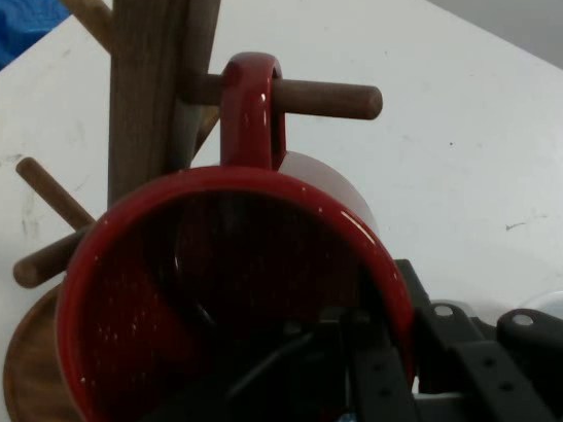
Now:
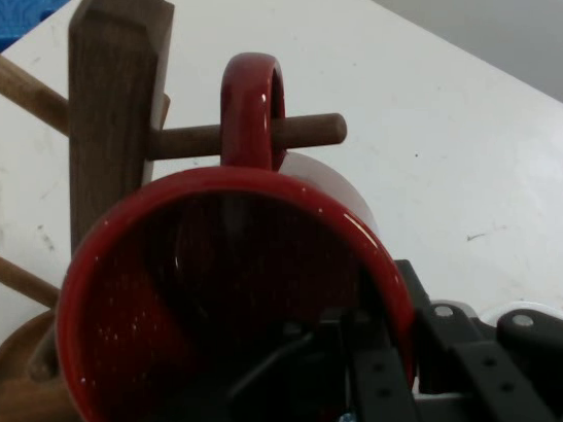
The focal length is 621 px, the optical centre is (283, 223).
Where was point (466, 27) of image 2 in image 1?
[496, 14]
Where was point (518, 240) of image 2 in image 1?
[558, 229]
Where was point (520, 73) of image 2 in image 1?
[551, 61]
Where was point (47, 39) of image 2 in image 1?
[77, 32]
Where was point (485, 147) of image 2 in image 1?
[521, 135]
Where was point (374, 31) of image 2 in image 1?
[404, 18]
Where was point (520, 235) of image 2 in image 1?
[560, 224]
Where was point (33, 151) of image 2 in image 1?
[65, 144]
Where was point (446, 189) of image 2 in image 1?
[482, 178]
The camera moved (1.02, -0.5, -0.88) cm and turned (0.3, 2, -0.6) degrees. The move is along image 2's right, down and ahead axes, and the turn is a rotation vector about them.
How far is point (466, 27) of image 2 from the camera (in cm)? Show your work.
Match in image 1: (496, 14)
Lens distortion: small
Corrected for the turn = (496, 14) rotated by (-0.3, -2, 0.6) degrees = (474, 22)
Disparity in x = 474 − 466 = 8 px, too small to triangulate
Depth ≈ 107.0 cm
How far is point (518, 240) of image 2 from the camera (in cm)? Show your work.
Match in image 1: (558, 229)
Lens distortion: small
Corrected for the turn = (558, 229) rotated by (-0.3, -2, 0.6) degrees = (532, 235)
Disparity in x = 532 − 518 = 14 px
Pixels from centre = 532 − 283 = 249 px
Depth = (focal length × move right − pixels from centre × move ahead) ÷ disparity = (621 × 1.02 − 249 × (-0.88)) ÷ 14 = (633.42 − (-219.12)) ÷ 14 = 852.54 ÷ 14 = 60.9 cm
